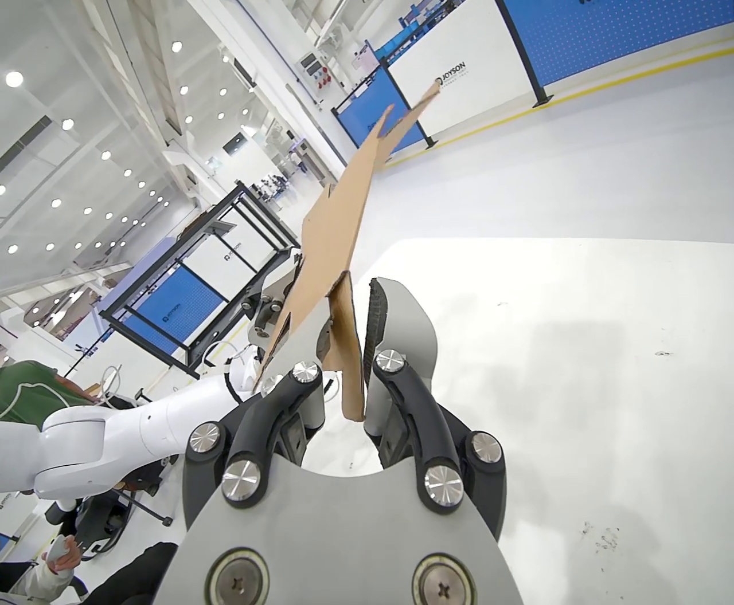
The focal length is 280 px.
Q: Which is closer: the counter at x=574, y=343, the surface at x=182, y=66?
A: the counter at x=574, y=343
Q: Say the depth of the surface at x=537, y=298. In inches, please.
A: 13.5 inches
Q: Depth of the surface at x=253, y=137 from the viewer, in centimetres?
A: 487.0 centimetres
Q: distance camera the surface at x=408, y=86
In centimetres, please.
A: 285.7 centimetres
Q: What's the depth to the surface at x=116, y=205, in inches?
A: 180.1 inches
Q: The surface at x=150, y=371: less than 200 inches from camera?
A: yes
